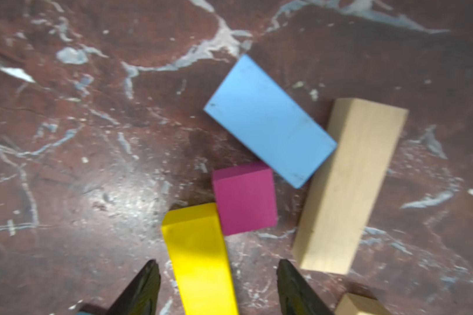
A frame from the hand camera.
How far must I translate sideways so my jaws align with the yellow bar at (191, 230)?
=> Measured left/right from the fingertips, the yellow bar at (191, 230) sits 1.4 centimeters to the left.
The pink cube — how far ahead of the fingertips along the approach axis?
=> The remaining forward travel before the fingers are even with the pink cube is 2.0 centimeters.
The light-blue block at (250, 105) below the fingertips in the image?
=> No.
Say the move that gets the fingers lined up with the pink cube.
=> Aiming the tool tip at the pink cube without moving forward requires 1.2 centimeters to the right and 3.3 centimeters up.
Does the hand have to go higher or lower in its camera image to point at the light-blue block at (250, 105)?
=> To point right at the light-blue block at (250, 105), the image-frame shift for the gripper is up.
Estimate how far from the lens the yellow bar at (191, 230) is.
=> From the viewpoint of this photo, the yellow bar at (191, 230) is 10.2 centimeters away.
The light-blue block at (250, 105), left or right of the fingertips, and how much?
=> Measured left/right from the fingertips, the light-blue block at (250, 105) sits 1.4 centimeters to the right.
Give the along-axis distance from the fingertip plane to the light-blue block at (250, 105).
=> The light-blue block at (250, 105) lies ahead of the gripper tips, along the gripper axis, by 2.7 centimeters.
